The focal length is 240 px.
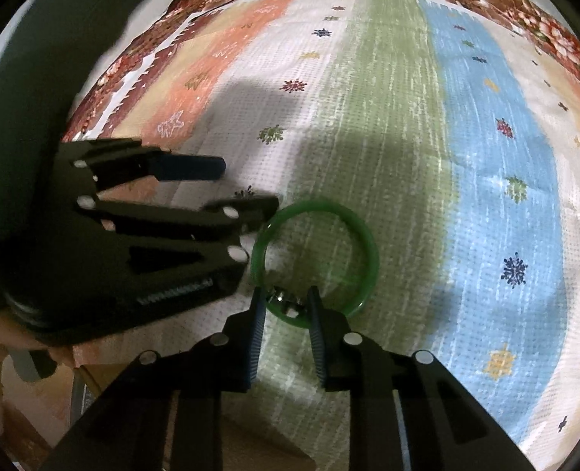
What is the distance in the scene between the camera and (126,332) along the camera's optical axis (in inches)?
5.74

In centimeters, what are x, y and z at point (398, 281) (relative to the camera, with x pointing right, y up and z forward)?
(6.0, -2.5, 11.9)

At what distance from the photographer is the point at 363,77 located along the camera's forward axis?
167mm

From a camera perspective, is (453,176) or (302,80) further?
(302,80)

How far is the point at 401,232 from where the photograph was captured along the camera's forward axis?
126 mm

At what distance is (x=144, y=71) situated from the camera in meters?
0.306

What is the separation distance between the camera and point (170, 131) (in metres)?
0.206

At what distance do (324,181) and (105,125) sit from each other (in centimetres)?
39.3

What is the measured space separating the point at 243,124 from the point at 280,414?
8.44 inches

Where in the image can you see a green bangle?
(359, 236)

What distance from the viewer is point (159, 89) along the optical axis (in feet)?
0.832

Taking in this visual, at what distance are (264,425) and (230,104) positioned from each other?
0.259m

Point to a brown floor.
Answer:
(248, 442)

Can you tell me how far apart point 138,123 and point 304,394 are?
338mm

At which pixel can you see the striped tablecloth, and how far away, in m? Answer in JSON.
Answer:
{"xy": [479, 151], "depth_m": 0.123}

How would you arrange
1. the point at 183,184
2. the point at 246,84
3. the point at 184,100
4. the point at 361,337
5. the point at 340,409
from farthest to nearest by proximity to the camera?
the point at 184,100
the point at 246,84
the point at 183,184
the point at 340,409
the point at 361,337

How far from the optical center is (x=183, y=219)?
0.083 m

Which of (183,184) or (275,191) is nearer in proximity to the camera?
(275,191)

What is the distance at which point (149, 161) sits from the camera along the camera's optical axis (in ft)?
0.388

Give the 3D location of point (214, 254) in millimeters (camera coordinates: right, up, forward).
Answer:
(-25, -6, 76)
